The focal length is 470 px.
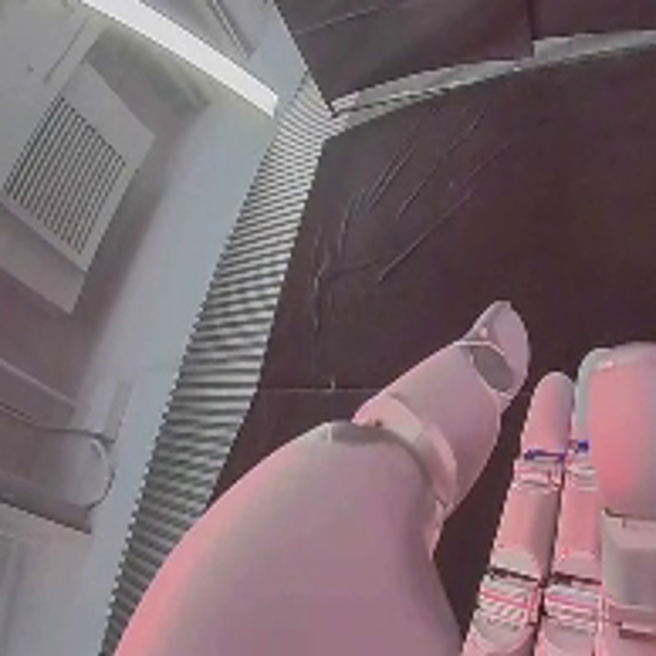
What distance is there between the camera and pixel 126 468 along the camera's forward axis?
147.3 centimetres

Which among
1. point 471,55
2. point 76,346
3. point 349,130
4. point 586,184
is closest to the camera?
point 586,184

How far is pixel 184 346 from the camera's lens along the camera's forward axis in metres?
1.551

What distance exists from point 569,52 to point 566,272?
63.6 cm

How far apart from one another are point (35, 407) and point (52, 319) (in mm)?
299

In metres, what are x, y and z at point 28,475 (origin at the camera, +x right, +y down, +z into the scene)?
(-1.277, 0.399, 1.717)

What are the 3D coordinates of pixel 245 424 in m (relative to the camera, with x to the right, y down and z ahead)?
(-0.216, 0.192, 1.184)

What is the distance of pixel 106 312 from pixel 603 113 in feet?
6.114

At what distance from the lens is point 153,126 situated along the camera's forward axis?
84.05 inches

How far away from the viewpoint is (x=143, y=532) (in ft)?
4.267

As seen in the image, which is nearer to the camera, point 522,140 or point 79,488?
point 522,140

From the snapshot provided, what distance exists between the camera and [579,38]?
1.114 meters

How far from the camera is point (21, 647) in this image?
1375mm

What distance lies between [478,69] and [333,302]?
2.314 ft

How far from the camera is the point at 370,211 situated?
124.6cm

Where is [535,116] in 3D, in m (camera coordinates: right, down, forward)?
(0.485, -0.446, 1.057)

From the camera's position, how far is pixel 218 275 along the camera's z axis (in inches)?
64.14

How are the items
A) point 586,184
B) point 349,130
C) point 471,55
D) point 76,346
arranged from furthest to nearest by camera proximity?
point 76,346 → point 349,130 → point 471,55 → point 586,184

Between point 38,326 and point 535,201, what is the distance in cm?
188.8

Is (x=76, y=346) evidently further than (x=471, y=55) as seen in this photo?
Yes

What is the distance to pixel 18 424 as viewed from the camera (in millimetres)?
1732

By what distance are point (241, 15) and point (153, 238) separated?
1.375m

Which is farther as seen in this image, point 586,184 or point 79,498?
point 79,498
